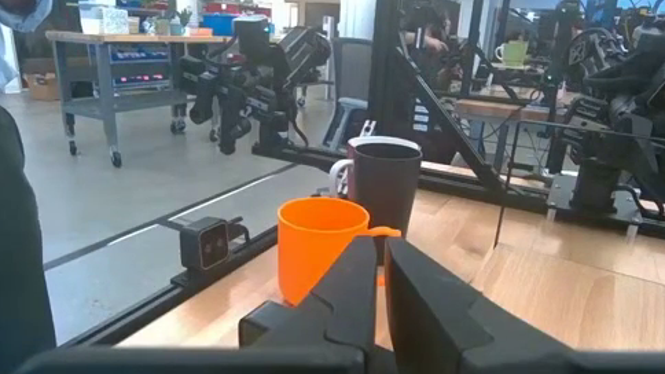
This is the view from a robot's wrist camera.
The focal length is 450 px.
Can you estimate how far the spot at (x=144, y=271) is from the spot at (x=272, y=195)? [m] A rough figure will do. 1.2
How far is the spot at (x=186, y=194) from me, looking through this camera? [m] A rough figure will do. 3.0
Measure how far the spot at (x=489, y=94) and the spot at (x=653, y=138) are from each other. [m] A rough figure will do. 1.8
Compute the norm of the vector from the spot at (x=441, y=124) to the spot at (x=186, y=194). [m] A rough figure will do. 2.5
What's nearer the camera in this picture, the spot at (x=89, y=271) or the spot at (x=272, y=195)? spot at (x=89, y=271)
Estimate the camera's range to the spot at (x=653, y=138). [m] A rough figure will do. 0.5
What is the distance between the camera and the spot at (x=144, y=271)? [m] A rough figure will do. 2.0
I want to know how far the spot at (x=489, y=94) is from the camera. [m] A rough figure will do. 2.2
